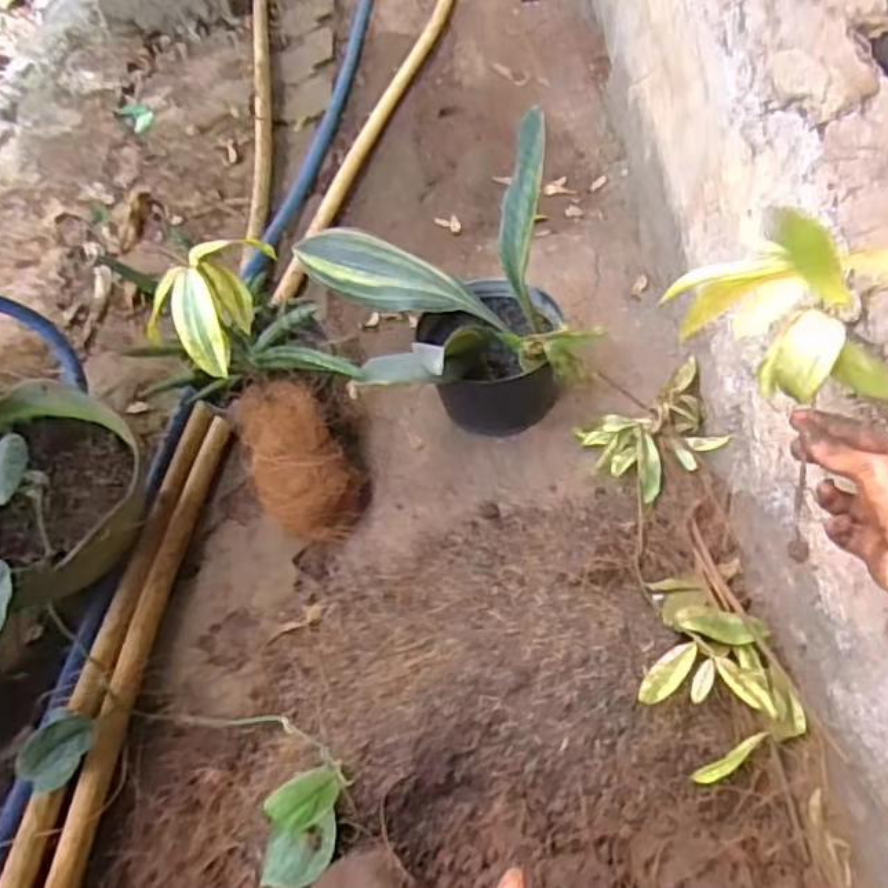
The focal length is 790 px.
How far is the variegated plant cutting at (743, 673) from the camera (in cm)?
60.8
